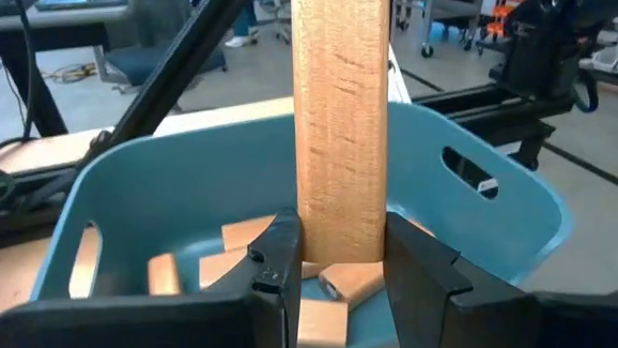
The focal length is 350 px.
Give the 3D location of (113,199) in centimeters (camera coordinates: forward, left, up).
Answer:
(19.1, 10.8, -1.4)

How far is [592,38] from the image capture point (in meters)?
0.357

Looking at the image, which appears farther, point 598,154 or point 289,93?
point 289,93

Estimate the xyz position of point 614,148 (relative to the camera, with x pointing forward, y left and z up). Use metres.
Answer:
(1.824, -1.643, 0.138)

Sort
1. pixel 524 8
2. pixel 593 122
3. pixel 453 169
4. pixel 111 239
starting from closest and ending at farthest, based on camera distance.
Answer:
pixel 111 239
pixel 453 169
pixel 524 8
pixel 593 122

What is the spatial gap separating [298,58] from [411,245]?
54 mm

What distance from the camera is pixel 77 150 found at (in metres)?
0.352

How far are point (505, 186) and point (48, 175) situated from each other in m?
0.316

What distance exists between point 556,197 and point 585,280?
1345 millimetres

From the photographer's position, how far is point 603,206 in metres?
1.450

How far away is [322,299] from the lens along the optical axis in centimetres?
19.7

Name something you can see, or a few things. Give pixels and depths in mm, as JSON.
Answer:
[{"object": "teal tray", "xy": [501, 206], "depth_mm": 174}, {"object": "tan block", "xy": [339, 114], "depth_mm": 88}]

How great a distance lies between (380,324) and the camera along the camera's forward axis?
0.187m

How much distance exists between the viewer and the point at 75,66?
3.102 metres

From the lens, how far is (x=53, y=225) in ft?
0.816

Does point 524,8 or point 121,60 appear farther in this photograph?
point 121,60

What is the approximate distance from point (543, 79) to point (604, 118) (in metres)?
2.365

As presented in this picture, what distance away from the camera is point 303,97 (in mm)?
88
